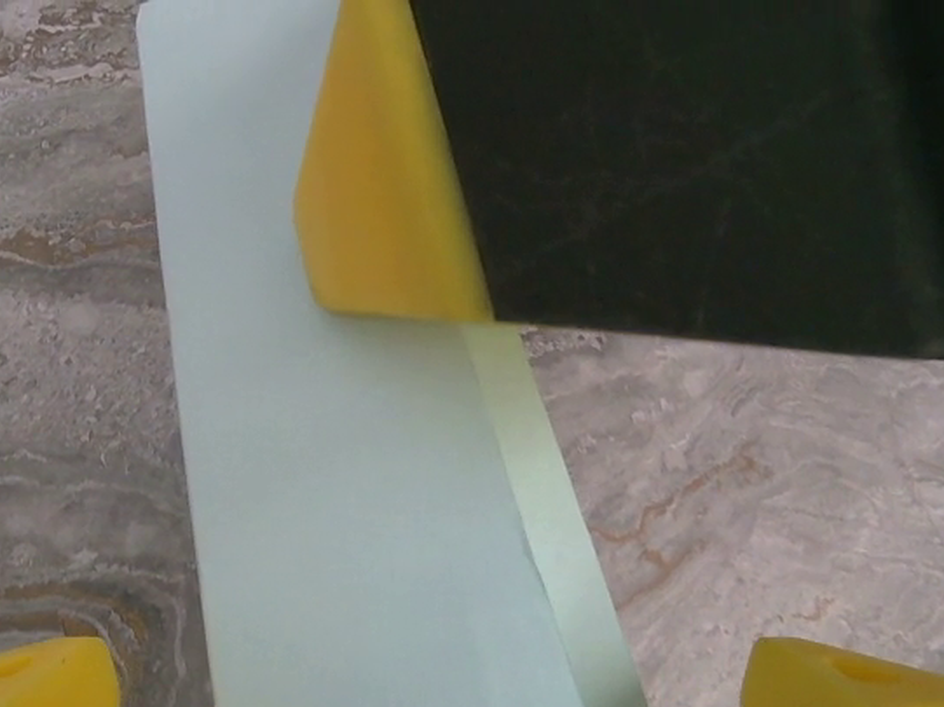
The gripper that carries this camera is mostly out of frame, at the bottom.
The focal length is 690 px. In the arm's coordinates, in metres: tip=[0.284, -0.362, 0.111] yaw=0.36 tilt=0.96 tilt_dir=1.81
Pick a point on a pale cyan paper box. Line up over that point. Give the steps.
Pale cyan paper box: pixel (419, 655)
Going straight down, the gripper lands at: (428, 677)
Gap right in the image ≈ -0.006 m
Gap up in the image ≈ -0.001 m
Image right, in the arm's axes = (cos(yaw), sin(yaw)) = (cos(0.36), sin(0.36)) = (0.936, 0.352)
Image up, in the arm's axes = (-sin(yaw), cos(yaw)) = (-0.352, 0.936)
Move = gap right * image right + gap up * image up = -0.006 * (0.936, 0.352) + (-0.001) * (-0.352, 0.936) = (-0.005, -0.003) m
Target = tip + move = (0.284, -0.362) + (-0.005, -0.003) = (0.279, -0.365) m
Length of the move = sqrt((-0.005)^2 + (-0.003)^2) = 0.006 m
Lined up before moving (within 0.02 m)? 0.006 < 0.02, so yes
